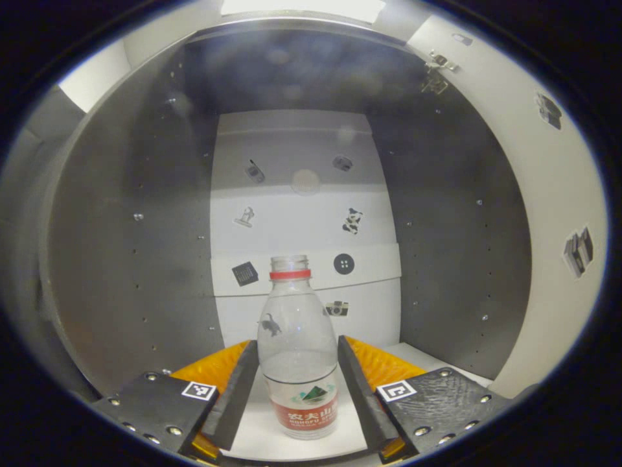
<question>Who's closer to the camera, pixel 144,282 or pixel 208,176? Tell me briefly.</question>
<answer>Pixel 144,282 is closer to the camera.</answer>
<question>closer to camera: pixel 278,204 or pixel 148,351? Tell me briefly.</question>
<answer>It looks like pixel 148,351 is nearer.</answer>
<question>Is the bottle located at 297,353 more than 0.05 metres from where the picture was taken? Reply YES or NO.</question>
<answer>YES</answer>
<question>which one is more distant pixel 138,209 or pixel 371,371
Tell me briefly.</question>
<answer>Pixel 138,209, it's more distant.</answer>
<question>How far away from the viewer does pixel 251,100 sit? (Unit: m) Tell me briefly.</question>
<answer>Pixel 251,100 sits about 0.366 metres away.</answer>
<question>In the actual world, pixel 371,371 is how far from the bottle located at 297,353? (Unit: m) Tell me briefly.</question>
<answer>Straight line: 0.050 metres.</answer>
